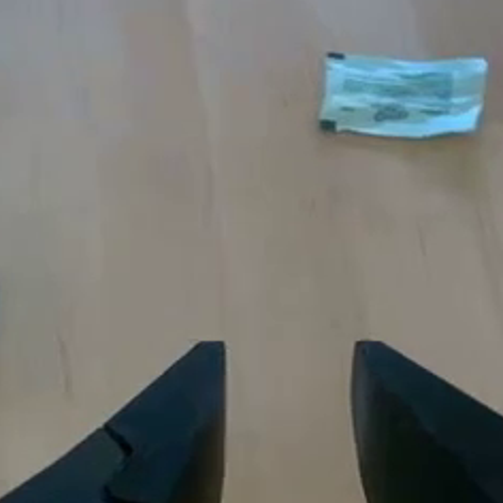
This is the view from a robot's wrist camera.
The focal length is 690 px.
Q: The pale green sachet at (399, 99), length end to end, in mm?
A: about 60 millimeters
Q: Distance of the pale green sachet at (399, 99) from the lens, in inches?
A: about 10.6 inches
